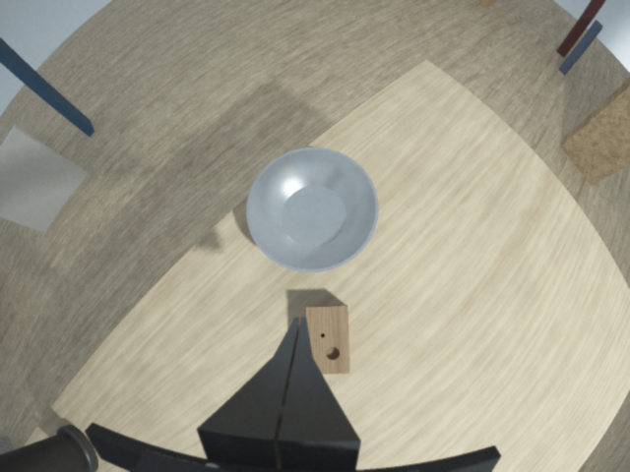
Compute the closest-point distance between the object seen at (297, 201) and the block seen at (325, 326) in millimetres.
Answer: 32 millimetres.
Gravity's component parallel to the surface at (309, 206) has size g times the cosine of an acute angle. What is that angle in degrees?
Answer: 90 degrees.
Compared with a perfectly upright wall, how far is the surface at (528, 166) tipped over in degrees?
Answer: 90 degrees.
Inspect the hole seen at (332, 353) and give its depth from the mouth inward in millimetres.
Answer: 7 millimetres.
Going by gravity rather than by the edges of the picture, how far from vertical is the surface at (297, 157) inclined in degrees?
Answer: 29 degrees.
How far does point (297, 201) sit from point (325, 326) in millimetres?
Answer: 139 millimetres.
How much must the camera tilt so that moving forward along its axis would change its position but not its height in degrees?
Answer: 76 degrees.
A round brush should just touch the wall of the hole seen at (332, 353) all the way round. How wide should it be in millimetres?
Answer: 13 millimetres.
